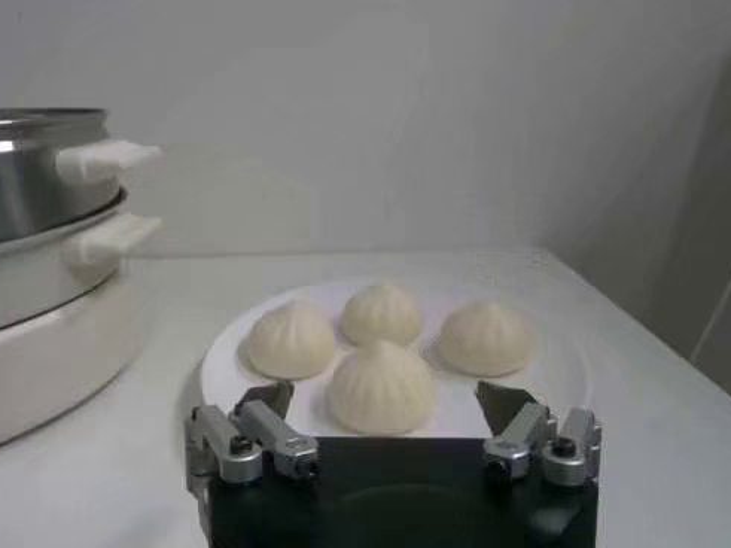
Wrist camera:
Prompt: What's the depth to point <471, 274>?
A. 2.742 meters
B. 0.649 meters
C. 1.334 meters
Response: B

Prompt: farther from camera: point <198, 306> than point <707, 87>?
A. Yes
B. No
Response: B

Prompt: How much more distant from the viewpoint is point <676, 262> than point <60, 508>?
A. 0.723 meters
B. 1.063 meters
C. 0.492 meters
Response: C

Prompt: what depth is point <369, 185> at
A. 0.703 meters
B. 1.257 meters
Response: A

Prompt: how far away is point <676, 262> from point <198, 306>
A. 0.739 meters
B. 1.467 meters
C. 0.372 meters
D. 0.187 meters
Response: A

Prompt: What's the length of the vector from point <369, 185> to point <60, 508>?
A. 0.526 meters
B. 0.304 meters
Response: A

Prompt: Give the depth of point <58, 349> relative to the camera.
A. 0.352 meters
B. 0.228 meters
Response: A

